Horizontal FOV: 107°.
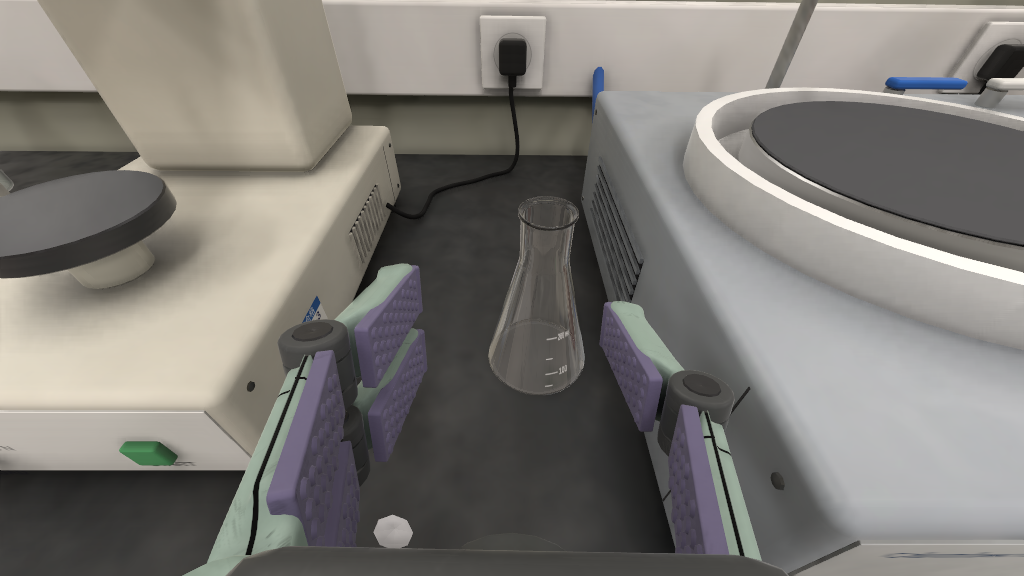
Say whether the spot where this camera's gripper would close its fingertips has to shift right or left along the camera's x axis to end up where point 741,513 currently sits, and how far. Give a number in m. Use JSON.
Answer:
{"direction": "right", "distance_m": 0.041}

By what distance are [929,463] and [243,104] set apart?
1.510 ft

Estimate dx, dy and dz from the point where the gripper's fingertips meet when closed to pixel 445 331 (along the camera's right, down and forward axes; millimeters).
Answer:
(-62, 22, 224)

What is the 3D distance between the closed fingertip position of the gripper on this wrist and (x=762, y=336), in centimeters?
10.7

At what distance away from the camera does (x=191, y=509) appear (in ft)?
0.799

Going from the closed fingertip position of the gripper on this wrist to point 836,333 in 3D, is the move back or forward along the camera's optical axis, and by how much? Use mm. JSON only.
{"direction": "forward", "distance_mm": 29}

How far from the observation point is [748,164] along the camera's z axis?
248mm

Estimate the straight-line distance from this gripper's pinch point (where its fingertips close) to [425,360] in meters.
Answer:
0.040

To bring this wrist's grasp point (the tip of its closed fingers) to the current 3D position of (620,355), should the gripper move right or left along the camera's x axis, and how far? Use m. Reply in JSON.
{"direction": "right", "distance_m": 0.035}

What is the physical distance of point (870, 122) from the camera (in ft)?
0.875

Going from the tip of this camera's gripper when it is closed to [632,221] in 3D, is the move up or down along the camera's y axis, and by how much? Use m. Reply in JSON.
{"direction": "up", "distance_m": 0.069}

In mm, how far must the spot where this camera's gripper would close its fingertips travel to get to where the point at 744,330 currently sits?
103

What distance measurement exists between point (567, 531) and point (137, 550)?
0.257m

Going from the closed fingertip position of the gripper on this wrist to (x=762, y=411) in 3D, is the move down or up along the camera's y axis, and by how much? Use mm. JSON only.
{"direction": "down", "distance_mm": 27}

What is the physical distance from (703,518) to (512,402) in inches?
9.71

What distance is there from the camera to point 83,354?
0.209 metres

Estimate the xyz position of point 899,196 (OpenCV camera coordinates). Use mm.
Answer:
(192, -45, 190)

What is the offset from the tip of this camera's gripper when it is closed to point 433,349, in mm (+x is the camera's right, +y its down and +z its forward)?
(-70, 36, 208)

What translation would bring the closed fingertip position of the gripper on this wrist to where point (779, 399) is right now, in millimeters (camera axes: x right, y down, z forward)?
(97, 22, 7)

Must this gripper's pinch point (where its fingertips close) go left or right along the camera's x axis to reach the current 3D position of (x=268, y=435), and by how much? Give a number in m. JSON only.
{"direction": "left", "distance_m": 0.042}
